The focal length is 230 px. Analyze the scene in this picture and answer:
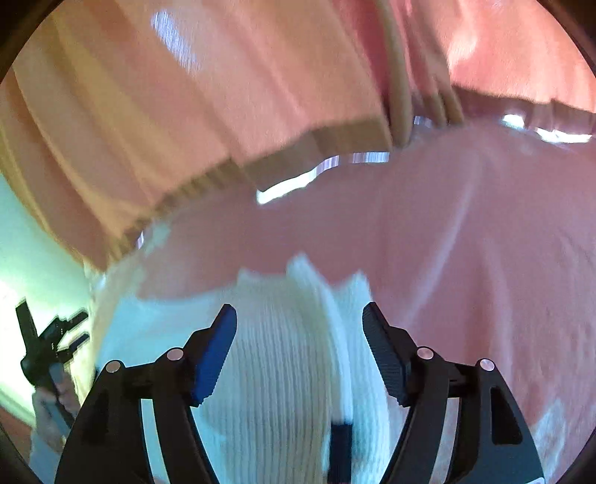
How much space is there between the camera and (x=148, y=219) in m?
0.506

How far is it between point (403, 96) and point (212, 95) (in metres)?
0.278

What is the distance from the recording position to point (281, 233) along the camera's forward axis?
12.86 inches

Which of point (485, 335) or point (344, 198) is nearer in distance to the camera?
point (485, 335)

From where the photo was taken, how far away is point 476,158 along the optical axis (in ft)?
0.813

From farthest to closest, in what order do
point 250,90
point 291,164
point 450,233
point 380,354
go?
point 291,164 → point 250,90 → point 450,233 → point 380,354

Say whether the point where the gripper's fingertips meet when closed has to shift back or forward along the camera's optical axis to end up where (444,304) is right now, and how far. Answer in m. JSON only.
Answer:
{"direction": "forward", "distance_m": 0.051}

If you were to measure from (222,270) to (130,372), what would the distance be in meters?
0.277

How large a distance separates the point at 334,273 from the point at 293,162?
209mm

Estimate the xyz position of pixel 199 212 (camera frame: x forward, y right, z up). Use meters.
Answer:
(0.480, -0.225, 0.087)

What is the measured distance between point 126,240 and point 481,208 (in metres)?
0.780

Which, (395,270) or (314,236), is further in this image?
(314,236)

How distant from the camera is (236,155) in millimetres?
341

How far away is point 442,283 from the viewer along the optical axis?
191 millimetres

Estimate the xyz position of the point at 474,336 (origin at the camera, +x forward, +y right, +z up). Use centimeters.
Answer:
(14.7, 15.4, -7.6)

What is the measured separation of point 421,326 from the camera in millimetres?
179

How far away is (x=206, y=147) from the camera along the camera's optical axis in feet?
1.269

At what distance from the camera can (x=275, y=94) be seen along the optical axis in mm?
278

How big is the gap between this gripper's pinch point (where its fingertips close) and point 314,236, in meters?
0.177

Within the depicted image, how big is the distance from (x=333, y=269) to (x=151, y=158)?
422 millimetres

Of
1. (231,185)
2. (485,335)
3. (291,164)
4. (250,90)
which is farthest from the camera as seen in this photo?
(231,185)

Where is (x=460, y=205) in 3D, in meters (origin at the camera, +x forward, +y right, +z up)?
(0.225, 0.196, 0.054)

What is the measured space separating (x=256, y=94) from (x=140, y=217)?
43.5 centimetres

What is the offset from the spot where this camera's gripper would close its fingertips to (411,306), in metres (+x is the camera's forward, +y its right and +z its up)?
(0.064, 0.104, -0.017)

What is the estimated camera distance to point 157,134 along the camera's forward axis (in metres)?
0.340

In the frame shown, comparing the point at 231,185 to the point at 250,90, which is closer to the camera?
the point at 250,90

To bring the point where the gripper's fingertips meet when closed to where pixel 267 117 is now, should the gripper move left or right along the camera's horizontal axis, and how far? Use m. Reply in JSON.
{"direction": "left", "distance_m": 0.048}
